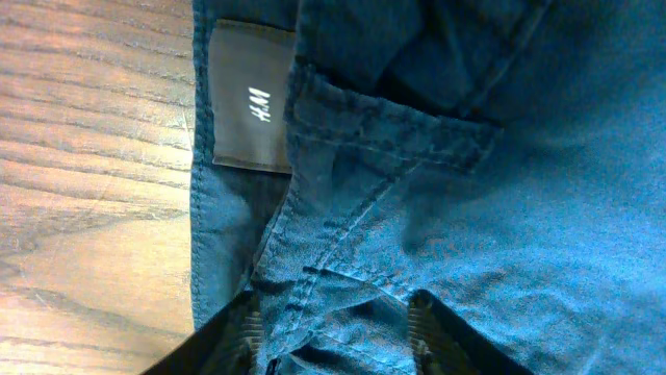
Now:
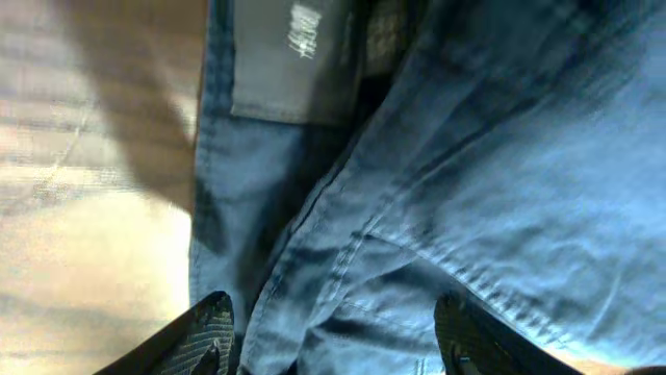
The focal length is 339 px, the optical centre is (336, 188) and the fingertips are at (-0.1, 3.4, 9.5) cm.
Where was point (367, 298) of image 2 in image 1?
[338, 330]
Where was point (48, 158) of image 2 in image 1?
[92, 194]
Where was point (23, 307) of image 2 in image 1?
[72, 306]
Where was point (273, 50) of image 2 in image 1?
[240, 118]
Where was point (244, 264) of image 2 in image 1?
[231, 286]
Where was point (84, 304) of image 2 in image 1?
[115, 309]
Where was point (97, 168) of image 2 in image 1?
[124, 202]
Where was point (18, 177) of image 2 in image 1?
[73, 207]
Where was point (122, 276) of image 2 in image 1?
[141, 288]
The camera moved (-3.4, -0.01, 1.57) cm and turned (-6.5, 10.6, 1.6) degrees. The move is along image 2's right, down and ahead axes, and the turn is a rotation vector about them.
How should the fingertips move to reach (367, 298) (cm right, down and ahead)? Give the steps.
In image 1: (338, 330)
Lens distortion: small
Without the rotation = (338, 330) rotated by (6.5, -10.6, -1.6) degrees = (279, 289)
Shift in x = 279 - 367 = -88 px
Pixels from centre = 279 - 336 = -57 px
Depth = (focal length · move right - pixels from centre · move ahead) / shift = (339 · (-3.4) - (-57) · 1.57) / (-88) = (-1152.6 - (-89.49)) / (-88) = -1063.11 / (-88) = 12.1 cm
Right of the camera = (x - centre x) · depth / focal length = (367 - 336) · 12.1 / 339 = 1.1 cm
Down from the camera = (y - centre y) · depth / focal length = (298 - 188) · 12.1 / 339 = 3.9 cm
From the fingertips = (right, down, depth) - fingertips = (1.1, 3.9, 12.1) - (-0.1, 3.4, 9.5) = (1.2, 0.5, 2.6) cm
Between the fingers? no
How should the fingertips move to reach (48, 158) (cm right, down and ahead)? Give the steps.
In image 1: (92, 194)
Lens distortion: small
Without the rotation = (92, 194) rotated by (6.5, -10.6, -1.6) degrees = (-21, 162)
Shift in x = -21 - 48 = -69 px
Pixels from centre = -21 - 336 = -357 px
Depth = (focal length · move right - pixels from centre · move ahead) / shift = (339 · (-3.4) - (-357) · 1.57) / (-69) = (-1152.6 - (-560.49)) / (-69) = -592.11 / (-69) = 8.6 cm
Right of the camera = (x - centre x) · depth / focal length = (48 - 336) · 8.6 / 339 = -7.3 cm
Down from the camera = (y - centre y) · depth / focal length = (158 - 188) · 8.6 / 339 = -0.8 cm
From the fingertips = (right, down, depth) - fingertips = (-7.3, -0.8, 8.6) - (-0.1, 3.4, 9.5) = (-7.2, -4.2, -0.9) cm
Between the fingers? no
